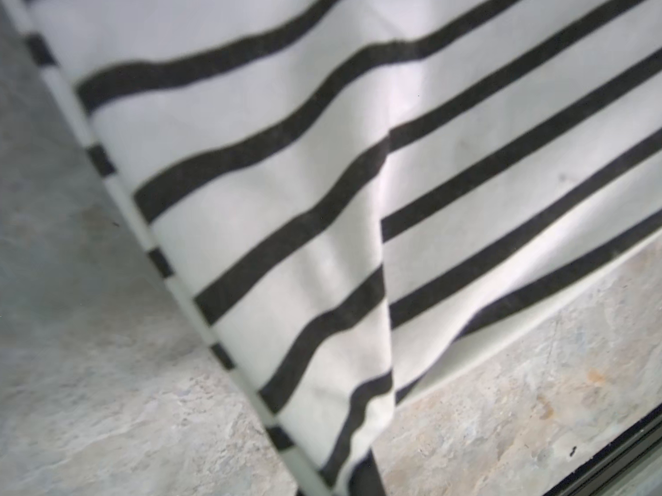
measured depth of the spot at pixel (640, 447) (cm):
26
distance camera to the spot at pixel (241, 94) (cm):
7
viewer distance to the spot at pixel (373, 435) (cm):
8
